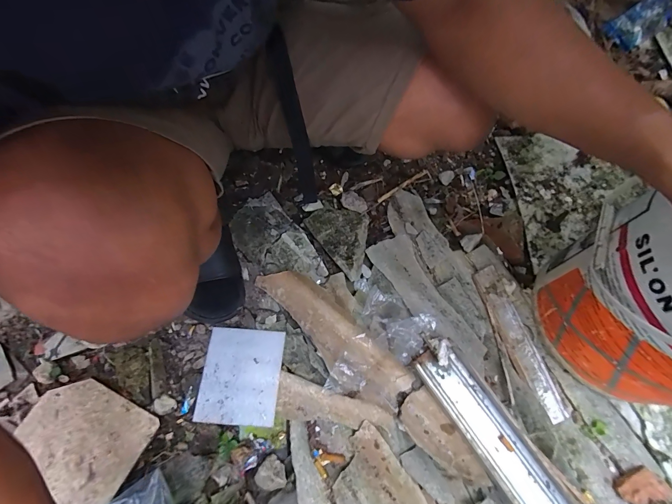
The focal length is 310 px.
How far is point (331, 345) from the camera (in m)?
0.512
